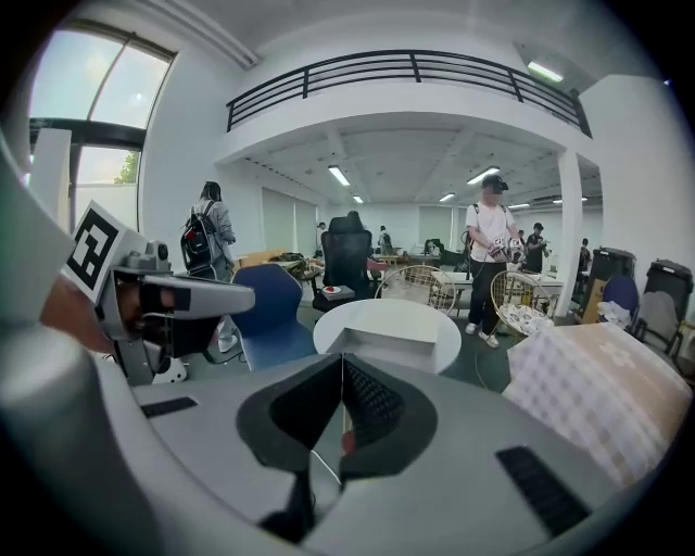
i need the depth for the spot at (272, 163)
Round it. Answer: Approximately 10 ft.
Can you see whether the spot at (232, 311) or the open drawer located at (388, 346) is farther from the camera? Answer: The open drawer located at (388, 346).
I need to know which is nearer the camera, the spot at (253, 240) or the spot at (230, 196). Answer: The spot at (230, 196).
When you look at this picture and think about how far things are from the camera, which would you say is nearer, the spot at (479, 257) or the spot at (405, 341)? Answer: The spot at (405, 341).
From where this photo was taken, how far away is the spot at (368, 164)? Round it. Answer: Approximately 11 ft.
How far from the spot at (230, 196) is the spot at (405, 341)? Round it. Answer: Approximately 11 ft.
